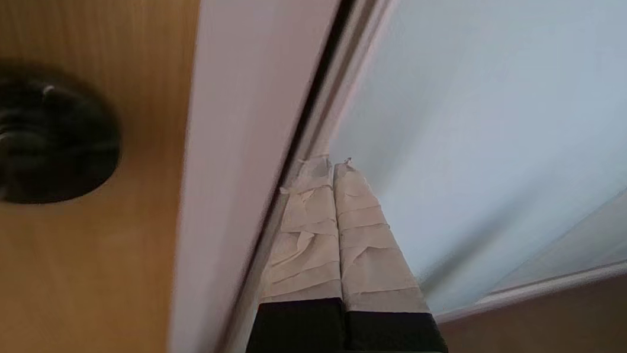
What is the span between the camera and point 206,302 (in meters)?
0.497

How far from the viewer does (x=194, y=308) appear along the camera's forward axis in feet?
1.632

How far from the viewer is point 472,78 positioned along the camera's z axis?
449 mm

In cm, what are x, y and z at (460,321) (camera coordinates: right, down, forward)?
(50.9, 50.0, 132.6)

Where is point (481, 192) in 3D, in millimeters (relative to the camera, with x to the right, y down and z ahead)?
(293, 28, 680)

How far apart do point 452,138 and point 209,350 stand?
49.8cm

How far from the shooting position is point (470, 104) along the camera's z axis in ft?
1.585

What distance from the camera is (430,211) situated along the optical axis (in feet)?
2.166

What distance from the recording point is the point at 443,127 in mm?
499

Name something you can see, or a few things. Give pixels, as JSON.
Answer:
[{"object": "dark round fitting", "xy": [15, 135]}]

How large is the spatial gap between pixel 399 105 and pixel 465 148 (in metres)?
0.168

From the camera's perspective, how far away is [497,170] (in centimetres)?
64.1

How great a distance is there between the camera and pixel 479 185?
0.659 m

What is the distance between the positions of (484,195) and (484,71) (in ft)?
1.018

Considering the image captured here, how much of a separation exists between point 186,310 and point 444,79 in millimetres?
427
